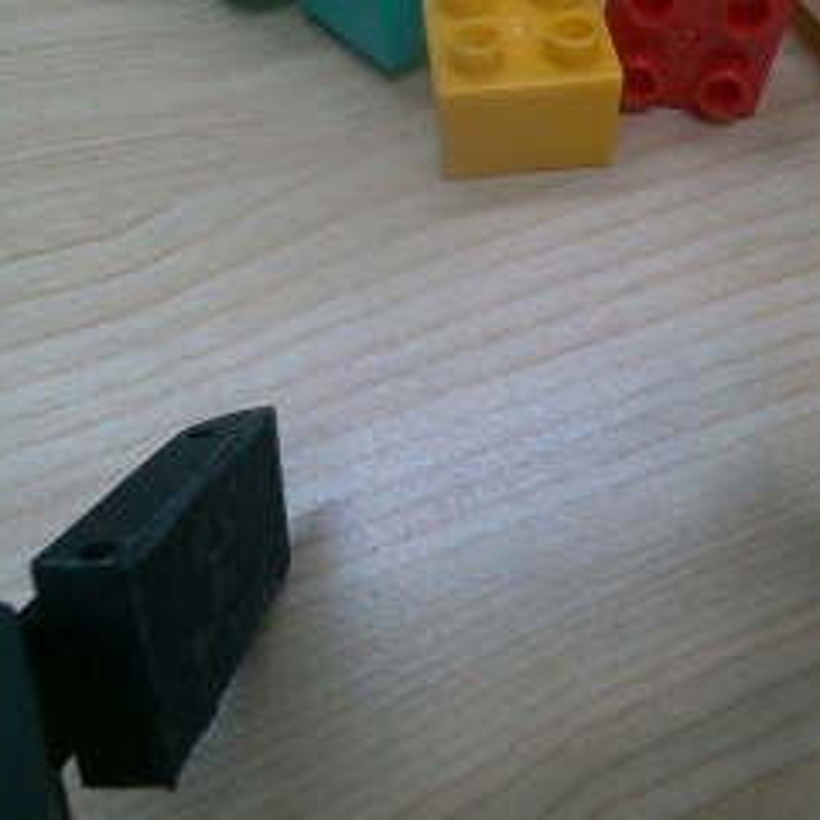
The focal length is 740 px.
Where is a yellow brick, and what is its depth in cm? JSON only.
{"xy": [524, 56], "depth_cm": 12.4}
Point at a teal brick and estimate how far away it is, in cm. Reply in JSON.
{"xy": [391, 42], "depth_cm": 14.3}
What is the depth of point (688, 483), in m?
0.108
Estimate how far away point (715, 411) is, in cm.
11.4
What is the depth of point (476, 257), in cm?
12.8
